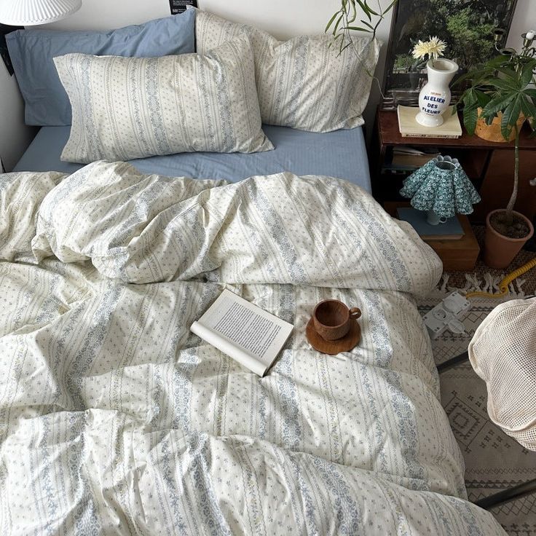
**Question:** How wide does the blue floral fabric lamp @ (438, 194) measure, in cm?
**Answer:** 25.6

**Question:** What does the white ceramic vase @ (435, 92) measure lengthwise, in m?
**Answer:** 0.240

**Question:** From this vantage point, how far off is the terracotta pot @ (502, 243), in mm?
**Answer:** 2705

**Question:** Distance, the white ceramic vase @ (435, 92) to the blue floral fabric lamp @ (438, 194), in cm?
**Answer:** 35.9

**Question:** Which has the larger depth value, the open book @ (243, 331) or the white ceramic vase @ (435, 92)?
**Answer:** white ceramic vase

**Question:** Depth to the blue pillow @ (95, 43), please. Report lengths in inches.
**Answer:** 107.5

